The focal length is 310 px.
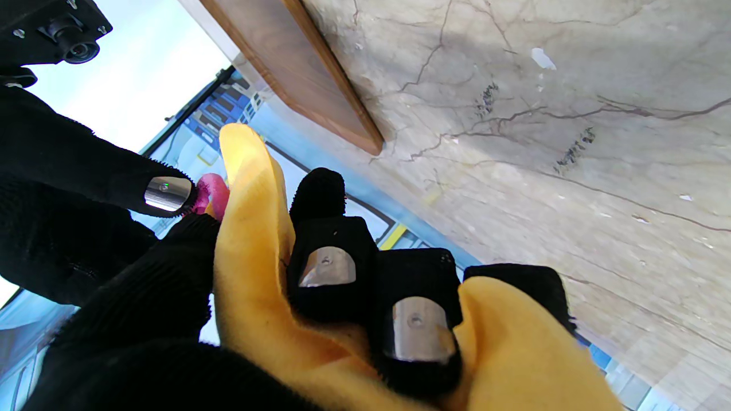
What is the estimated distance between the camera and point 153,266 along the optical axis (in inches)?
2.56

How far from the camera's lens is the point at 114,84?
3.324 feet

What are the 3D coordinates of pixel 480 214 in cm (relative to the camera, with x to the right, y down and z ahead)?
(12.0, 1.0, 33.2)

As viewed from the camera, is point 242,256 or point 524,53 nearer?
point 242,256

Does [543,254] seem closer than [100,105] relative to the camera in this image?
Yes

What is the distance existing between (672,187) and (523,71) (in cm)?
8.2

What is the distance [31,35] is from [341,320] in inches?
7.98

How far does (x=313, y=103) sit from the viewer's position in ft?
1.459

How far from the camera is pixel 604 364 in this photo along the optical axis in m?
0.376

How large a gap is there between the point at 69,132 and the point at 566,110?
0.212m

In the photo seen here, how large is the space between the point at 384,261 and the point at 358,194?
570mm

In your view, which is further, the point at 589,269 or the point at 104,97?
the point at 104,97

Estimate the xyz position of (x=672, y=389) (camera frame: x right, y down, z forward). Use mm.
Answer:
(305, 183, 306)

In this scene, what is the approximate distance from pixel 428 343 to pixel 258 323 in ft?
0.118

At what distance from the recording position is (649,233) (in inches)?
6.66

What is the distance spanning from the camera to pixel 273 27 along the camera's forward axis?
340 mm

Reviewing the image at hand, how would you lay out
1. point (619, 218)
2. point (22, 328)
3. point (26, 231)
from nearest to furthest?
point (26, 231), point (619, 218), point (22, 328)

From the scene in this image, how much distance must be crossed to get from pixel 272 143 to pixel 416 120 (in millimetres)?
662

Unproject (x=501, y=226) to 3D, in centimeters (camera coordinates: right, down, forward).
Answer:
(13.6, 2.2, 31.7)

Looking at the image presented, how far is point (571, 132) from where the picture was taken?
157 millimetres

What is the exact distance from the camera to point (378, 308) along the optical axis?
71mm

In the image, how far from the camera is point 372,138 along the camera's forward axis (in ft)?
1.182

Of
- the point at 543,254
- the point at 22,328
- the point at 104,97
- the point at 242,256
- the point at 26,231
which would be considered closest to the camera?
the point at 242,256
